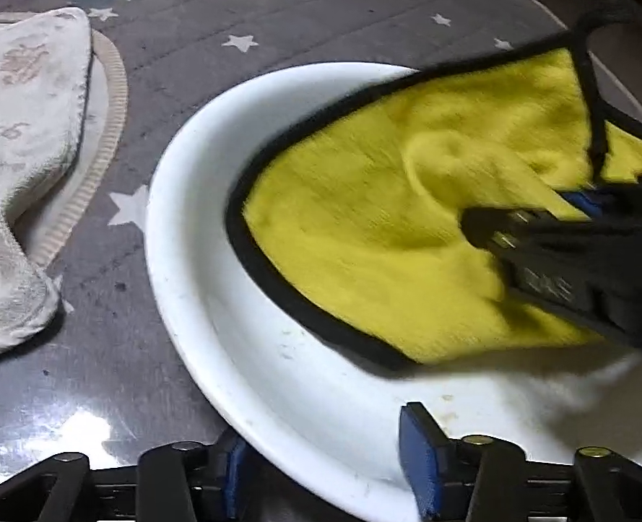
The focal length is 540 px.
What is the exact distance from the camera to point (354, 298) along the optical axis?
19.6 centimetres

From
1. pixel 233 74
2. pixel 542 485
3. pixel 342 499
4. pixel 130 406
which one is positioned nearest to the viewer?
pixel 542 485

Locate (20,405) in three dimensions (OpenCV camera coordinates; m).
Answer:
(-0.101, 0.047, 0.156)

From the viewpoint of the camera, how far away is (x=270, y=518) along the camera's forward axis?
5.90 inches

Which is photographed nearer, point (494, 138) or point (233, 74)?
point (494, 138)

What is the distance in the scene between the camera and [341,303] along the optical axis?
7.64 inches

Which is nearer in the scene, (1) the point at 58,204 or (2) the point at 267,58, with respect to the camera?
(1) the point at 58,204

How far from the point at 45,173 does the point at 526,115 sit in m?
0.218

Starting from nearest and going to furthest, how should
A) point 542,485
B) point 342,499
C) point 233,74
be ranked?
point 542,485, point 342,499, point 233,74

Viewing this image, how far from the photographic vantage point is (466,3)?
0.480m

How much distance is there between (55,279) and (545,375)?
19.3 cm

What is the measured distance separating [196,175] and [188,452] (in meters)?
0.110

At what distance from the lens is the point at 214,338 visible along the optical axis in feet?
0.476

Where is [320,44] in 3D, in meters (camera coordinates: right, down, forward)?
(-0.001, -0.150, 0.352)

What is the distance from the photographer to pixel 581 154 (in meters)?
0.229

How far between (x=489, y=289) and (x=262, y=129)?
111 millimetres

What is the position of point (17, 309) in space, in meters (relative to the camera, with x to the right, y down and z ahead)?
(-0.109, 0.016, 0.171)

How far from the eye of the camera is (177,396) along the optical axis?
172 millimetres

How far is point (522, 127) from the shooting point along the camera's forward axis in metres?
0.230

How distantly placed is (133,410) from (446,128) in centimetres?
17.1

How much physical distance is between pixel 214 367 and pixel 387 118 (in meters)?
0.135

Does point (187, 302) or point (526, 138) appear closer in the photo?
point (187, 302)

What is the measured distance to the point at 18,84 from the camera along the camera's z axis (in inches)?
10.60
